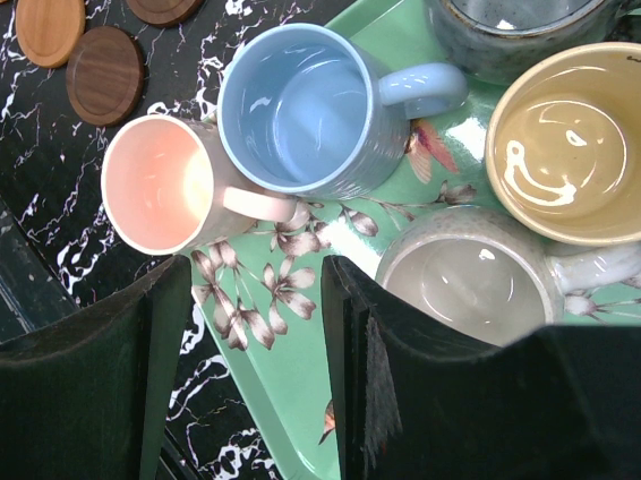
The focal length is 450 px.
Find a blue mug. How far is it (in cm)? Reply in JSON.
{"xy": [315, 123], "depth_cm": 32.0}
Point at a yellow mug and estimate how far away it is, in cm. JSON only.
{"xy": [564, 129], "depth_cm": 24.9}
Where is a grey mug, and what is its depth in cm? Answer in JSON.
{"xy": [511, 1], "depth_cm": 26.2}
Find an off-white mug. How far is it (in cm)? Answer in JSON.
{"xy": [468, 265], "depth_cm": 28.2}
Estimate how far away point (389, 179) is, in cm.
30.4
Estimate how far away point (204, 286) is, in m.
0.364
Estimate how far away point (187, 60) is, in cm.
36.9
